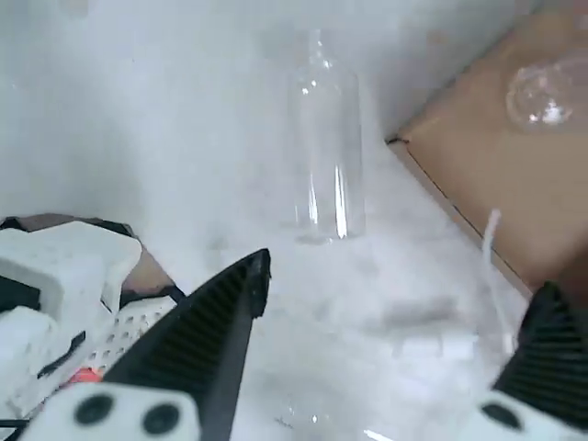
**Roughly how far is the spot at pixel (x=76, y=114) from the spot at pixel (x=509, y=153) in the actual scene?**
10.0 inches

**How far are the spot at pixel (x=244, y=254) and the spot at pixel (x=274, y=118) from each other?**
3.3 inches

**Tell me how far into the scene the spot at pixel (x=244, y=254) sits, measured from the camera.**
9.9 inches

